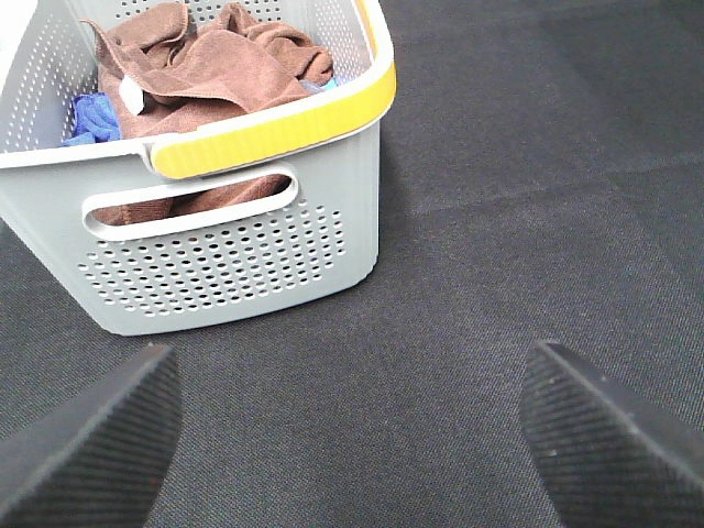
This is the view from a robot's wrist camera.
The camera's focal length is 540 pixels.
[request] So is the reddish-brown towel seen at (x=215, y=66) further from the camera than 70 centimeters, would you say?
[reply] No
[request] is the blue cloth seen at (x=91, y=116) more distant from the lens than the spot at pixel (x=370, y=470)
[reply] Yes
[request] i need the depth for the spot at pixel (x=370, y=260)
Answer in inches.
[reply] 16.8 inches
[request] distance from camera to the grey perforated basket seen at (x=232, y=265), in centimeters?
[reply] 36.9 centimeters
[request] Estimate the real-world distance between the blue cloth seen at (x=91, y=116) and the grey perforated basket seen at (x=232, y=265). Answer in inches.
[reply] 8.7 inches
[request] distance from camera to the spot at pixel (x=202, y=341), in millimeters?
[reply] 420 millimeters
